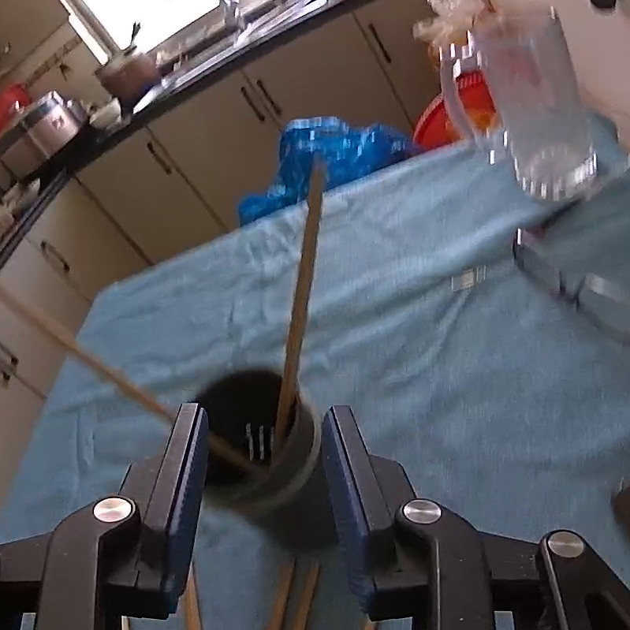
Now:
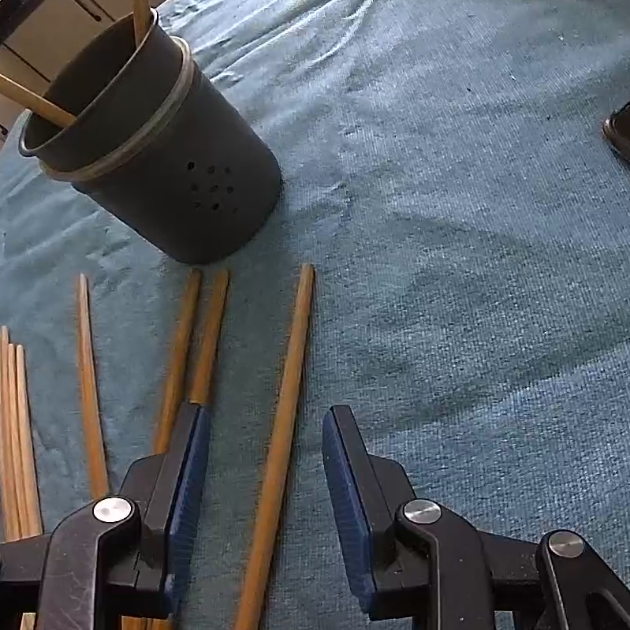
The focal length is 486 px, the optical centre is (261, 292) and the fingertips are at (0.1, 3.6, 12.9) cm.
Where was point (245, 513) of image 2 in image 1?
out of view
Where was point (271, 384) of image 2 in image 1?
out of view
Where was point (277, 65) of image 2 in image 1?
[368, 370]
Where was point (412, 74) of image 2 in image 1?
[481, 415]
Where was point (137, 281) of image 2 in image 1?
[240, 546]
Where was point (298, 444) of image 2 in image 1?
out of view
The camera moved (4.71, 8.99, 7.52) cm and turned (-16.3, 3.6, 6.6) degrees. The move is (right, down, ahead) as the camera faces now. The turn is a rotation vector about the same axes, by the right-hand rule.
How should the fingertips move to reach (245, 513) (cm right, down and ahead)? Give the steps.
Same point in image 1: out of view, so can't triangulate
Depth by eye ≈ 16.3 cm
Right of the camera ≈ -0.6 cm
Down from the camera ≈ 8.0 cm
Offset = (right, down, depth) - fingertips = (-0.6, 8.0, 16.3) - (0.1, 3.6, 12.9) = (-0.7, 4.4, 3.4) cm
Between the fingers? no
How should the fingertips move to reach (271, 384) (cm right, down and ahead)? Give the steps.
Same point in image 1: out of view, so can't triangulate
Depth by eye ≈ 18.3 cm
Right of the camera = (x - centre x) · depth / focal length = (271 - 261) · 18.3 / 486 = 0.4 cm
Down from the camera = (y - centre y) · depth / focal length = (384 - 292) · 18.3 / 486 = 3.5 cm
Offset = (right, down, depth) - fingertips = (0.4, 3.5, 18.3) - (0.1, 3.6, 12.9) = (0.3, -0.1, 5.4) cm
Between the fingers? no
